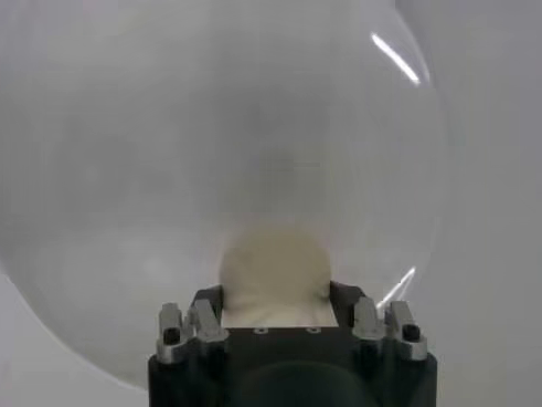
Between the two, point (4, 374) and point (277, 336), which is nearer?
point (277, 336)

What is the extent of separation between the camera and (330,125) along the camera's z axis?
275 mm

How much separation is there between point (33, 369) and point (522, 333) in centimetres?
42.8

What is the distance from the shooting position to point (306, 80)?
0.266 meters

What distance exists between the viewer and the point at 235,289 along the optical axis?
0.723 ft

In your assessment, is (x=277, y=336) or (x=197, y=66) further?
(x=197, y=66)

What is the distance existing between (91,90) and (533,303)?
43.4cm

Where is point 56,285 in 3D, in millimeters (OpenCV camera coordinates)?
(-137, 52, 226)

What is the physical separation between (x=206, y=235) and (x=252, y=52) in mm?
130

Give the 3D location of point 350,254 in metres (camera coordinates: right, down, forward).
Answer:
(0.062, 0.040, 0.288)

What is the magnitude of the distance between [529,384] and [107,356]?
0.406m

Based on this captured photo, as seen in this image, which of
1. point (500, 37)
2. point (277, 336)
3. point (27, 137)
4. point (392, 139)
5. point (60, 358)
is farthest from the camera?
point (500, 37)

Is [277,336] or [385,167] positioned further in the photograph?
[385,167]

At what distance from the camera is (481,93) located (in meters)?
0.321

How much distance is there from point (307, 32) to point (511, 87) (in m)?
0.203

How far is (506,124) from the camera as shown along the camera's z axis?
331 millimetres

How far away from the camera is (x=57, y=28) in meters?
0.207

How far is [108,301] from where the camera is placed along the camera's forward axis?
23.9 centimetres

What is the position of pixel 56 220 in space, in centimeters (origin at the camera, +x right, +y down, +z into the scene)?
(-13.5, 1.1, 22.4)

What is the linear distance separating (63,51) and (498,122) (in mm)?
347

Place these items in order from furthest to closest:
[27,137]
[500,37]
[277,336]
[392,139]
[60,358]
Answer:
1. [500,37]
2. [392,139]
3. [60,358]
4. [27,137]
5. [277,336]

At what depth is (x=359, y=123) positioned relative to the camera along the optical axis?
27.8cm

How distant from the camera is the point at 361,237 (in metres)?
0.289
